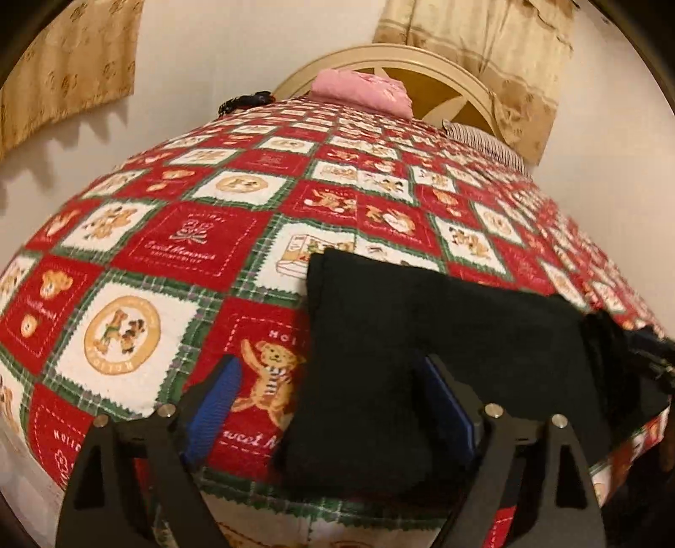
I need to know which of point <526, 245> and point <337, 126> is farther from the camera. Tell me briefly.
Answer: Point <337, 126>, I'd say.
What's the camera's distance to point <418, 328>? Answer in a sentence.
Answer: The camera is 5.1 inches from point <418, 328>.
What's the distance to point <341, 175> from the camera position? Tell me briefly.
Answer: Roughly 12.1 inches from the viewpoint.
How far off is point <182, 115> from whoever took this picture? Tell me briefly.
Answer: Looks like 46.3 inches.
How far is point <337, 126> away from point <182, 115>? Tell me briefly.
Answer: Straight line: 51.2 inches.
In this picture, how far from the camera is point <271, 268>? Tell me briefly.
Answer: Looks like 6.4 inches.
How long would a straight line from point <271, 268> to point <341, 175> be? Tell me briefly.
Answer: approx 7.9 inches
